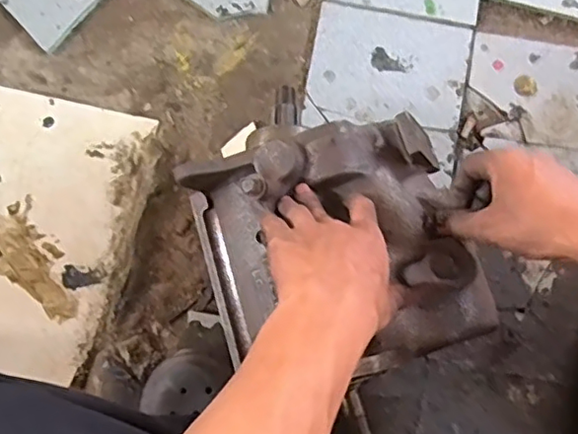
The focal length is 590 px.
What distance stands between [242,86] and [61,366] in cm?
38.9

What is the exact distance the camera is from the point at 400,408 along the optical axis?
2.094 ft

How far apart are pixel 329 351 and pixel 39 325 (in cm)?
49.0

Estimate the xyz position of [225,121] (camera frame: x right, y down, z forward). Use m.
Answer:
(-0.078, -0.117, 0.728)

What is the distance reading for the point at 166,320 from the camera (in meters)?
0.669

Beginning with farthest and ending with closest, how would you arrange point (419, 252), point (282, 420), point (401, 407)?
point (401, 407)
point (419, 252)
point (282, 420)

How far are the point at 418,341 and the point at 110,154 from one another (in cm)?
43.7

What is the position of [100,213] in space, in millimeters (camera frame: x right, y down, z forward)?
(-222, -4, 697)

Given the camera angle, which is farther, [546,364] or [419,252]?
[546,364]

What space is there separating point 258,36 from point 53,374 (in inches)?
18.34

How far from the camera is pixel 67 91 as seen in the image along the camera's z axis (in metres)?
0.733

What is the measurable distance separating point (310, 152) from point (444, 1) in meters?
0.370

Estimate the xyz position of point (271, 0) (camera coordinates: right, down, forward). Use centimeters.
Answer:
(-2.2, -27.6, 75.6)

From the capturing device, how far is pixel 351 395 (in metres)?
0.535

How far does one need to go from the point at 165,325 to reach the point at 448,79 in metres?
0.444

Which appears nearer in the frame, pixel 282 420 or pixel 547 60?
pixel 282 420

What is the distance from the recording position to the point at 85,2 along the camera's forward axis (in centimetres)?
74.7

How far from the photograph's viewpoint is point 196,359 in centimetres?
59.2

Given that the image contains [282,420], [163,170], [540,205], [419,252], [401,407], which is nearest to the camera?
[282,420]

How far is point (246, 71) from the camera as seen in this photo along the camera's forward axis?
2.419ft

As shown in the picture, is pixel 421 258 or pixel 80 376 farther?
pixel 80 376

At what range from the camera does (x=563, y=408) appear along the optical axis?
24.87 inches

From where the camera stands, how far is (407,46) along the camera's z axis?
2.380 feet
